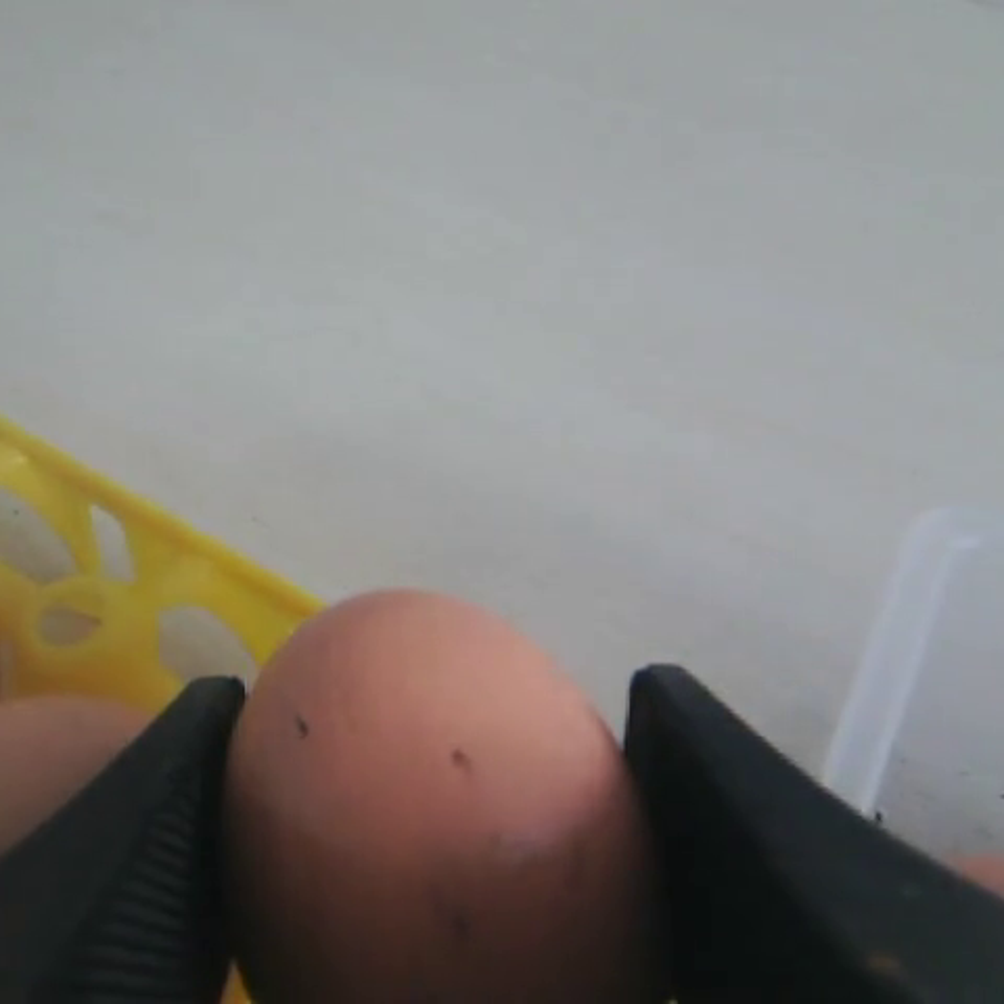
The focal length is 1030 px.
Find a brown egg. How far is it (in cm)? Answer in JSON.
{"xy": [434, 820], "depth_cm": 8.8}
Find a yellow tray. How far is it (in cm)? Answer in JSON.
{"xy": [19, 523], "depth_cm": 20.7}
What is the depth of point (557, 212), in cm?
28.2
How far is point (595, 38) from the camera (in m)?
0.331
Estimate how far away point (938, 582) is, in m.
0.210
